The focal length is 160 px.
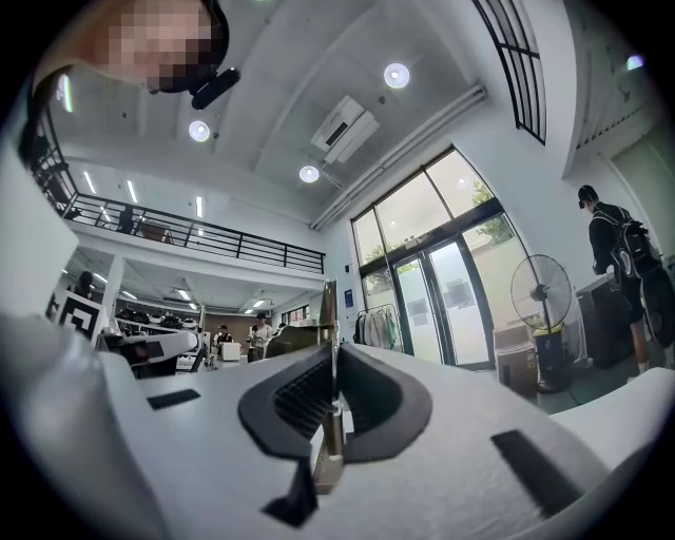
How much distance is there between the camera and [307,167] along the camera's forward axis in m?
3.72

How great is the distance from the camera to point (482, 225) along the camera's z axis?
2.19m

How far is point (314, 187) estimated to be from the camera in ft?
17.21

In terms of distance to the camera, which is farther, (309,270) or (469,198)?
(309,270)

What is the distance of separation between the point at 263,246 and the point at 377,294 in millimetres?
3290

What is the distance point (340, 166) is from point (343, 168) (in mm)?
125

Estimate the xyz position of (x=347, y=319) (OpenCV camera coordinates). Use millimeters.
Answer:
(258, 1440, 4042)

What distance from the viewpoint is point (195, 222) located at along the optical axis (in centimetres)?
302.8

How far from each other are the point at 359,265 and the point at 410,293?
67.02 inches

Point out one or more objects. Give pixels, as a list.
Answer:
- blade (329,315)

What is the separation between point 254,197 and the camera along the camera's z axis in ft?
14.48

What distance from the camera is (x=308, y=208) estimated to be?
568.4 centimetres

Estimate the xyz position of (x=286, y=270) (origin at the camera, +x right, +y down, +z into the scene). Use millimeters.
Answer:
(-1326, 154, 3967)

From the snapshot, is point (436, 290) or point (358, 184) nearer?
point (436, 290)

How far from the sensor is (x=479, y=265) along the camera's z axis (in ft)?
7.12

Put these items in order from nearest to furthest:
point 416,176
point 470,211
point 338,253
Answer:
point 470,211, point 416,176, point 338,253

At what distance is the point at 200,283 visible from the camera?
373.5 centimetres

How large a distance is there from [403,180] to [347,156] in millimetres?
1590
